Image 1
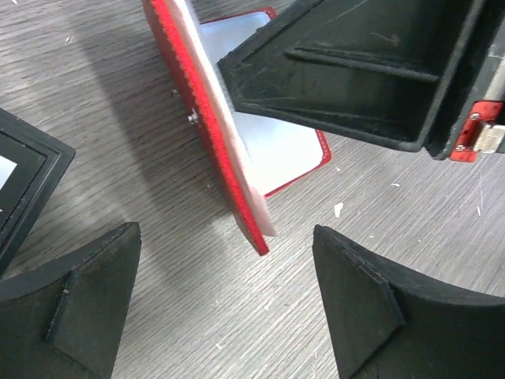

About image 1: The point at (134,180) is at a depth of 16.3 cm.
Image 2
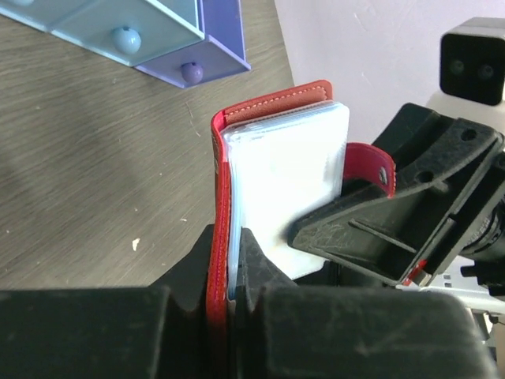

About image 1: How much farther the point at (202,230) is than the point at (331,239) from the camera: 5.3 cm.
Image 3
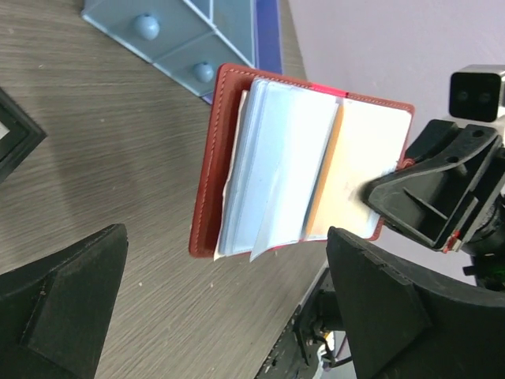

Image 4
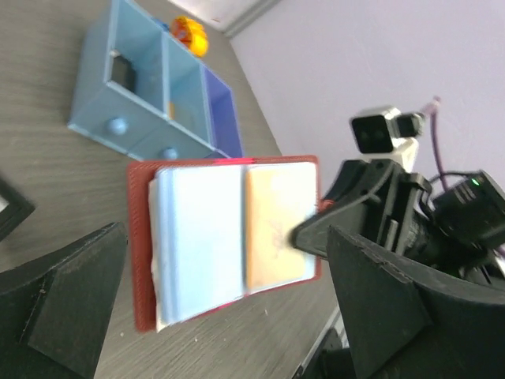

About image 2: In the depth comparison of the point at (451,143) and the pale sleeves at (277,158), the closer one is the pale sleeves at (277,158).
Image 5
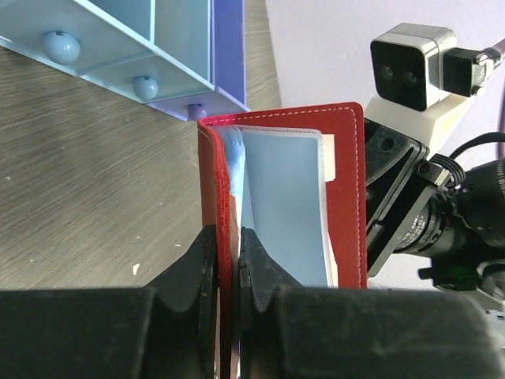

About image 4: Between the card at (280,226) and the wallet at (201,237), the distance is 6.9 cm.
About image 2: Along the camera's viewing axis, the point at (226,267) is 9.1 cm out.
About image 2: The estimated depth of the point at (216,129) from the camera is 14.0 cm.
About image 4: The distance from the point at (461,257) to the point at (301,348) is 28.7 cm.
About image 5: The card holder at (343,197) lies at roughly 15.5 cm from the camera.
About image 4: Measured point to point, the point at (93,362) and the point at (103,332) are 1.1 cm apart.
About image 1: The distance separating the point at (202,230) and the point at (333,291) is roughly 8.1 cm.
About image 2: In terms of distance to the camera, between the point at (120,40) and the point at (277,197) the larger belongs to the point at (120,40).
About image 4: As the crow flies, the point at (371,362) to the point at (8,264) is 25.7 cm.
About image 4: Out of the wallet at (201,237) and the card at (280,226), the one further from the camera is the card.
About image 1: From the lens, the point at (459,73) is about 10.3 cm away.
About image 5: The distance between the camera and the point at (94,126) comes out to 25.5 cm.
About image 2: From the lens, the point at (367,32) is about 61.9 cm away.
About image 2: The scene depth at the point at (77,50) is 23.4 cm.
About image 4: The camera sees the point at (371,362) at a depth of 10.6 cm.
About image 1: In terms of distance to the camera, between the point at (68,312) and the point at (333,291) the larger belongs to the point at (333,291).
